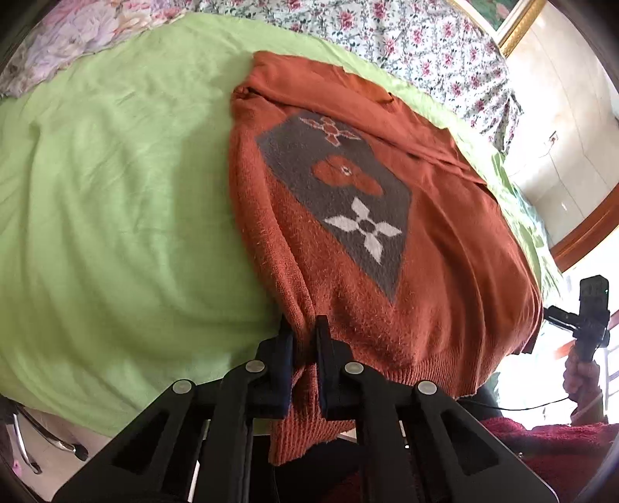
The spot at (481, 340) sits 160mm from the camera.
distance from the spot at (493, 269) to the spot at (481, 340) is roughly 122mm
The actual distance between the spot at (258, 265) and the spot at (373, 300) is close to 72mm.
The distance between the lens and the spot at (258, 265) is 126mm.
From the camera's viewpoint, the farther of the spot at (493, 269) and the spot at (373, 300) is the spot at (493, 269).
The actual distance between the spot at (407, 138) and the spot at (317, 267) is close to 310mm.
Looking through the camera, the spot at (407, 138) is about 318mm away.
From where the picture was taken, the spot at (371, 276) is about 150mm away.
